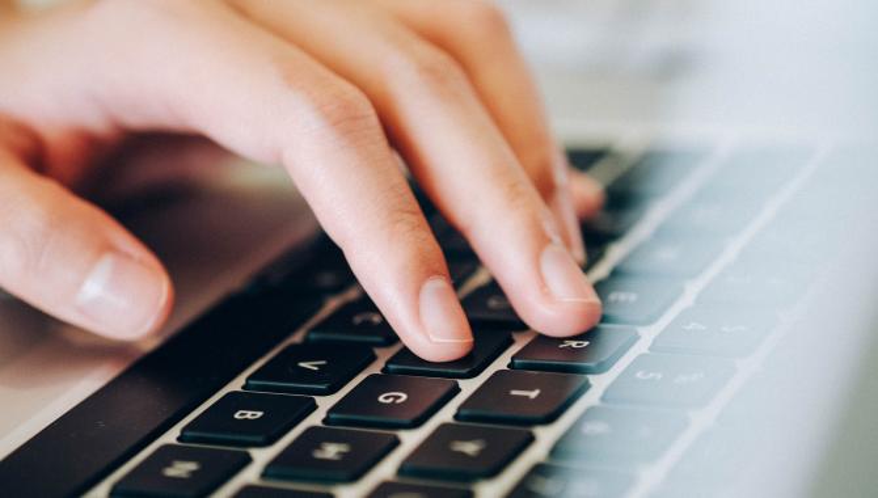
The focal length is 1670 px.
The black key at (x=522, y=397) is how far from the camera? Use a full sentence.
The distance from the camera to the black key at (x=522, y=397) is 25.7 cm.
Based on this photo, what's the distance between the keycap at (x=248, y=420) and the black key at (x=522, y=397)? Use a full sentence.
The actual distance between the keycap at (x=248, y=420) and the black key at (x=522, y=397) is close to 4.3 cm.
